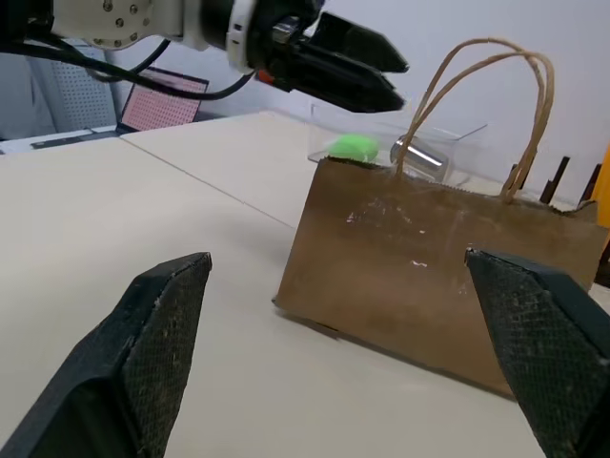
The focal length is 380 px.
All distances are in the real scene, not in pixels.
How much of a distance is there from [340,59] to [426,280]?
15.9cm

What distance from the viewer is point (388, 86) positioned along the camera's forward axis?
214mm

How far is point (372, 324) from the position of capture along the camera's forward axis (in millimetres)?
286

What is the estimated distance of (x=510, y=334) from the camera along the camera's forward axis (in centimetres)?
8.2

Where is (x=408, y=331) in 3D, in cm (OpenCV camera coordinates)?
(7.8, 7.4, 27.7)

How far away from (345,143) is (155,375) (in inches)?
22.85

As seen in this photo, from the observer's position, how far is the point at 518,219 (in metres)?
0.250

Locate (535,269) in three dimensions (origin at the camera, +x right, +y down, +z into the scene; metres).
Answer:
(0.048, 0.008, 0.077)

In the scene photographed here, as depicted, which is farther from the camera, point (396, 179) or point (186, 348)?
point (396, 179)

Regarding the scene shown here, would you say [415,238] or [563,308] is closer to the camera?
[563,308]

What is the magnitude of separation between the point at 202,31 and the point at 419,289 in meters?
0.230

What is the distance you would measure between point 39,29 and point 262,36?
0.401 feet

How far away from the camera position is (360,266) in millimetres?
287

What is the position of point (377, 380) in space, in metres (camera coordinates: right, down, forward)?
(0.053, 0.103, 0.260)

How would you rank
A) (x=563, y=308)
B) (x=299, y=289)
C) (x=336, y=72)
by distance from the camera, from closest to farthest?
(x=563, y=308)
(x=336, y=72)
(x=299, y=289)

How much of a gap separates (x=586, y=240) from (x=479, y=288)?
0.649 feet

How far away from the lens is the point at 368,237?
11.18 inches

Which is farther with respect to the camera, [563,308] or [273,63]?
[273,63]

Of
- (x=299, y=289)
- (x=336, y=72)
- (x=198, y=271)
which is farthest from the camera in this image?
(x=299, y=289)

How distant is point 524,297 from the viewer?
0.077 metres

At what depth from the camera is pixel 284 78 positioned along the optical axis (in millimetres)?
234

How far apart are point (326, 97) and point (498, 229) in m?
0.145

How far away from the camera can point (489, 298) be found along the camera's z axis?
92 mm
